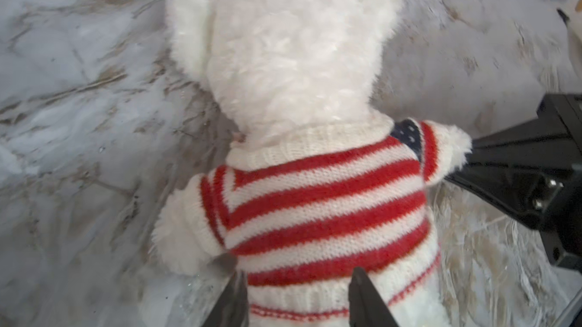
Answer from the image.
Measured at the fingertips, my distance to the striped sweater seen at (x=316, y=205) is 4 centimetres.
